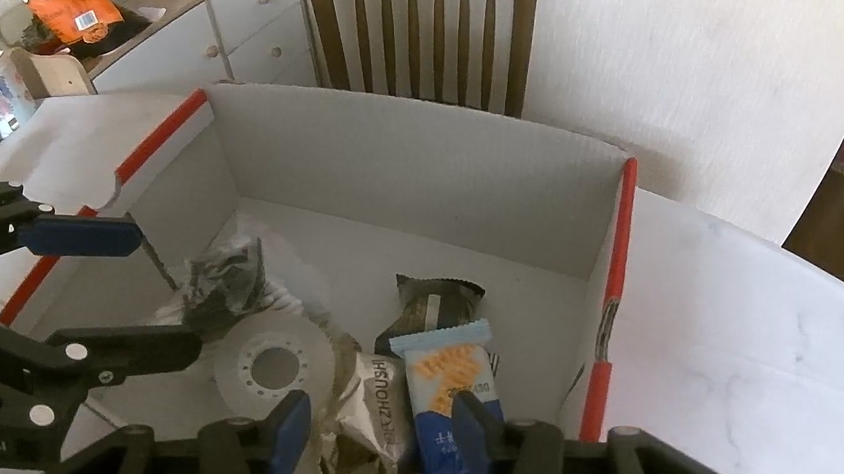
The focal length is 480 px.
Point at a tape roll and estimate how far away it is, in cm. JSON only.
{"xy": [271, 354], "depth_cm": 23.4}
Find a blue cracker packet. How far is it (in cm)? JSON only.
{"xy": [444, 362], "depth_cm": 22.1}
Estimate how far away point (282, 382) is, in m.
0.228
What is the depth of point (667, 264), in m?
0.301
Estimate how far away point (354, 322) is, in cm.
29.9
